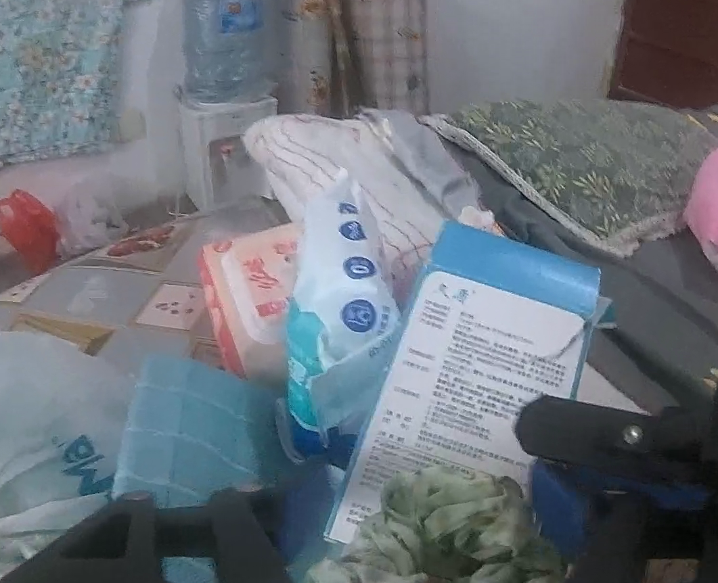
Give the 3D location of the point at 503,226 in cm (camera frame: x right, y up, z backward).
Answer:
(11.2, 5.2, -38.7)

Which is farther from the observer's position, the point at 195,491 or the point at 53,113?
the point at 53,113

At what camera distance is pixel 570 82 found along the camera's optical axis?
2.221m

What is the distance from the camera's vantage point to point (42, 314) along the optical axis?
401 mm

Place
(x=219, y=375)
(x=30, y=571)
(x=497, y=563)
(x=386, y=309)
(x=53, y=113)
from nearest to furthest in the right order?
(x=30, y=571) → (x=497, y=563) → (x=386, y=309) → (x=219, y=375) → (x=53, y=113)

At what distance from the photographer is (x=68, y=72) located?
1.306m

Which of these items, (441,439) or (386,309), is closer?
(441,439)

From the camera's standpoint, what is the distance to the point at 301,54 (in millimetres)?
1507

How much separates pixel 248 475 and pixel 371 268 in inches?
3.98

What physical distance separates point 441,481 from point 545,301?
0.246 feet

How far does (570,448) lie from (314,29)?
161.1 cm

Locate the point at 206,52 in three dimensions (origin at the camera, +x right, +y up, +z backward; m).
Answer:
(-0.466, 0.705, -1.338)

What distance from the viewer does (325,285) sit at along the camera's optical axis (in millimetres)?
202

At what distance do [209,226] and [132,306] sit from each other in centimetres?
14.4

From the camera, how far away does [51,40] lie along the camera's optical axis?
123.0 cm

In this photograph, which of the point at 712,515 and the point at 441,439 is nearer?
the point at 712,515

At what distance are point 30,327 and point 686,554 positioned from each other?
0.477 m

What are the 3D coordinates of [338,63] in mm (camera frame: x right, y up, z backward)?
(-87, 764, -1593)

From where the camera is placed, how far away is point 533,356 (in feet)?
0.544

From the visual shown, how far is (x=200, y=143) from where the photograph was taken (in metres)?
1.464

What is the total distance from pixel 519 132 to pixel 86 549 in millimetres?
539

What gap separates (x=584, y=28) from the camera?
2075 millimetres

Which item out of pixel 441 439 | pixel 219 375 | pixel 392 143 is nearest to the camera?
pixel 441 439
